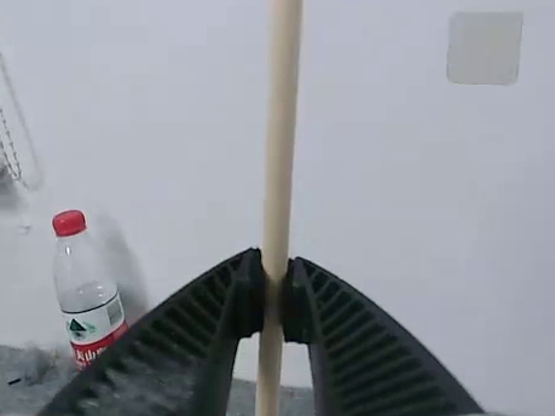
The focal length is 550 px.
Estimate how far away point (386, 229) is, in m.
0.509
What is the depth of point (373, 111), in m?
0.475
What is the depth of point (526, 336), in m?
0.504
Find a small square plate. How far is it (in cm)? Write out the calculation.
Location: (485, 48)
Edge pixels: (484, 12), (484, 85)
Size in the image = 85 - 12 = 73 px
Physical size ≈ 5.6 cm
Depth = focal length × physical size / size in the image = 550 × 5.6 / 73 = 42.2 cm
